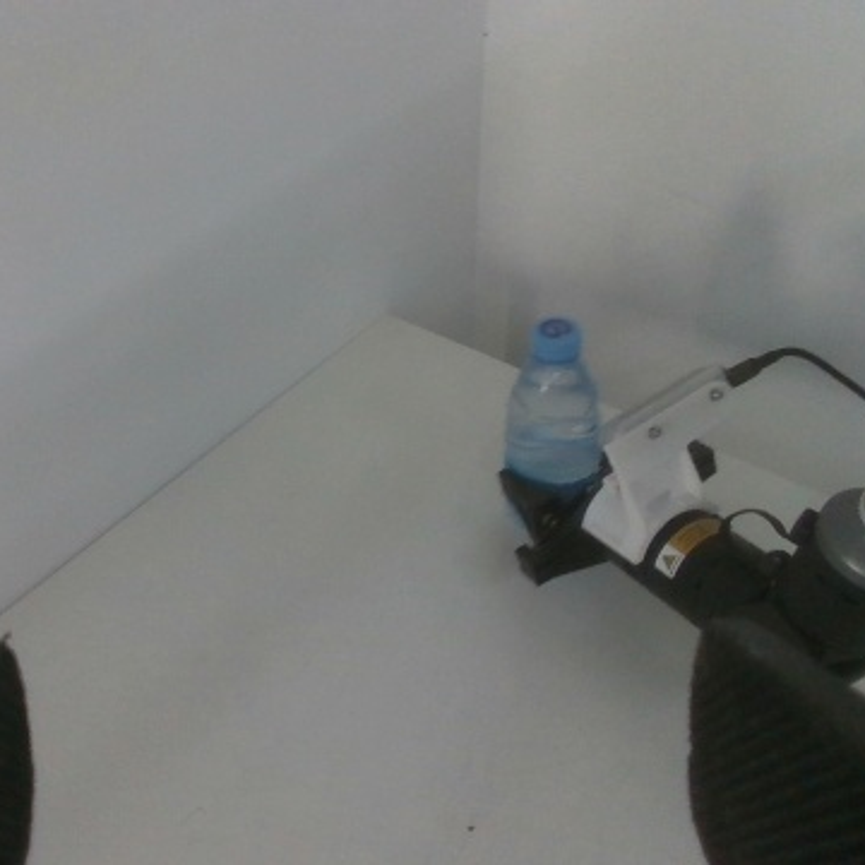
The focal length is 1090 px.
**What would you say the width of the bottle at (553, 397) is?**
5.7 centimetres

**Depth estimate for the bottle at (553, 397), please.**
68.9 centimetres

